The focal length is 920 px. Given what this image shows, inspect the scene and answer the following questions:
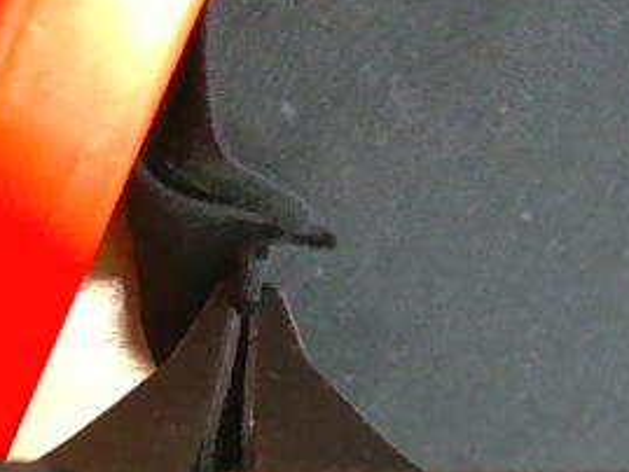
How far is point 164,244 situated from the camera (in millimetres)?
150

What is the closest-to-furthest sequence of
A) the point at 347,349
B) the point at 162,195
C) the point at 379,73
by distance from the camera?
the point at 162,195, the point at 379,73, the point at 347,349

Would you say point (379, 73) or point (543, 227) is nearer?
point (379, 73)

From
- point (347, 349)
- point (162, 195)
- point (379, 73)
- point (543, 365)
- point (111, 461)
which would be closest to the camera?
point (111, 461)

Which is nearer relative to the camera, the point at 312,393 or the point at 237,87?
the point at 312,393

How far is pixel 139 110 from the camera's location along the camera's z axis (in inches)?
3.04

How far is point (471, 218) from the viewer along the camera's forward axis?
0.192 metres

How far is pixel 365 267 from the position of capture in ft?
0.608

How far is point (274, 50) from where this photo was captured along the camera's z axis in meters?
0.158

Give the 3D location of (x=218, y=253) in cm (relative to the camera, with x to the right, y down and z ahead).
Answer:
(-1.6, 0.3, 15.4)

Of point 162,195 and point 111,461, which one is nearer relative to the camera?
point 111,461

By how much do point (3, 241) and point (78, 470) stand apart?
0.066 ft

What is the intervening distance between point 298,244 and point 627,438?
0.396 ft

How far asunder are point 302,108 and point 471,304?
0.064 m

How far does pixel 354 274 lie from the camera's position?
7.26 inches

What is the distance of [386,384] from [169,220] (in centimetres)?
7.5

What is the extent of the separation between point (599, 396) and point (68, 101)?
187 mm

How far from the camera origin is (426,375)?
20.4 centimetres

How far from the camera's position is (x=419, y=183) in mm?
183

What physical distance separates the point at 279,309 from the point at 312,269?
4.6 centimetres

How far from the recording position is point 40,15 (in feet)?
0.231

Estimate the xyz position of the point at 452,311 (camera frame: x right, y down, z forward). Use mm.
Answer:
(30, 16, 200)

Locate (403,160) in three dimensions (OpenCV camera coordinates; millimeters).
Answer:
(17, -15, 179)
